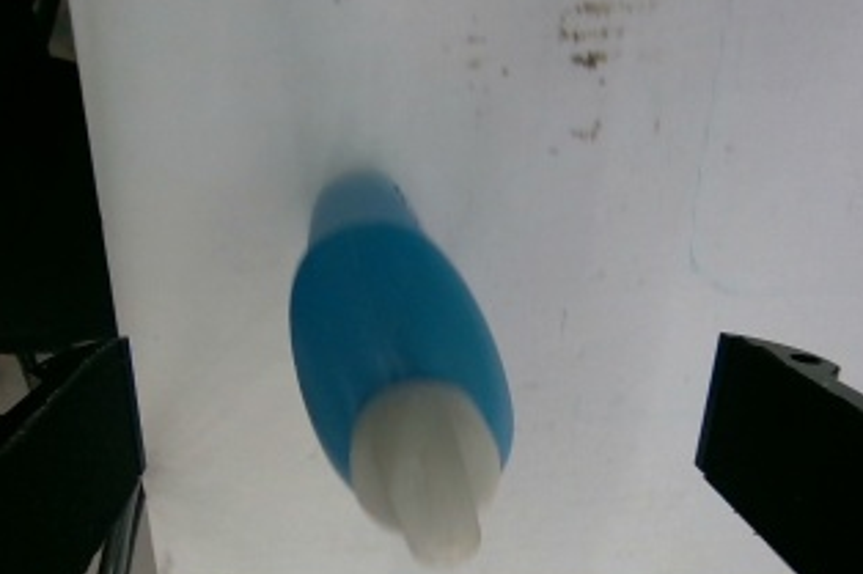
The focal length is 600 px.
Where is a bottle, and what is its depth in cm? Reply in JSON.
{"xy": [397, 355], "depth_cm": 13.7}
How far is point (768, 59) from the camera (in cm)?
28.1
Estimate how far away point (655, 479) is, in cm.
35.2
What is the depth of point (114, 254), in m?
0.30
